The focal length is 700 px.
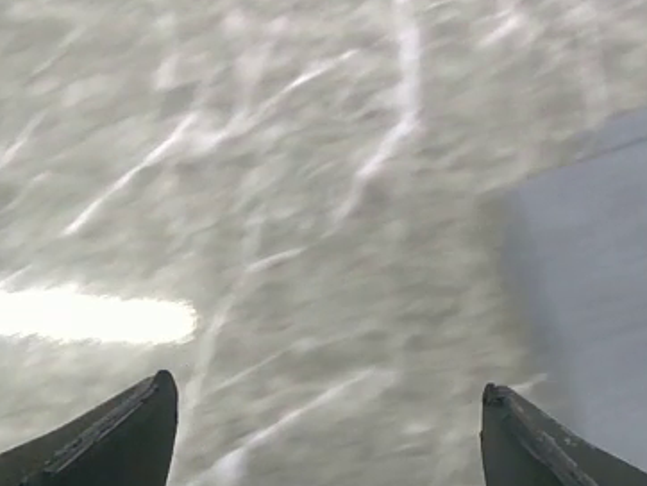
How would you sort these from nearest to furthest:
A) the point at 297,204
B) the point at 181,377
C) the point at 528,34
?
the point at 181,377
the point at 297,204
the point at 528,34

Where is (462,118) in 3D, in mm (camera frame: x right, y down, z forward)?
(74, -65, 375)

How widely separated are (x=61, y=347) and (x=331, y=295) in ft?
0.41

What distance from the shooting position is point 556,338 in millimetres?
349

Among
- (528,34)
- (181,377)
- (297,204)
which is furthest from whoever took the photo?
(528,34)

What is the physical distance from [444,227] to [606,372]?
0.11 metres

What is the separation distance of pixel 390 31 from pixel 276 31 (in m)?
0.06

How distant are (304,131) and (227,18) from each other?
0.222 ft

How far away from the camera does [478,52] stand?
385 millimetres

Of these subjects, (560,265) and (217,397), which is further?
(560,265)

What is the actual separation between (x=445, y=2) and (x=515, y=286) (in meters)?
0.16

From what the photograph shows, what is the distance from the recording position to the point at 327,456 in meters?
0.33

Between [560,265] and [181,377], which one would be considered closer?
[181,377]

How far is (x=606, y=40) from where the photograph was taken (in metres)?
0.40

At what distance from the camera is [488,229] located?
0.36 metres

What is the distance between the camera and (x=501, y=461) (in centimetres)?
12.8

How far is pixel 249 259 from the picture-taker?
0.34m

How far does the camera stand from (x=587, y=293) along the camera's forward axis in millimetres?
346

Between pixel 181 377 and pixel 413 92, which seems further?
pixel 413 92

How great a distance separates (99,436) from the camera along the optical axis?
0.352 feet

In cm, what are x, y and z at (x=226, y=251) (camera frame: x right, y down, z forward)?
(-4.6, 0.4, 33.8)

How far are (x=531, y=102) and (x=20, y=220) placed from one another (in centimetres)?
26.6

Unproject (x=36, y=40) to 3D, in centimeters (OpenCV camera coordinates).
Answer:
(-13.4, -9.4, 34.3)
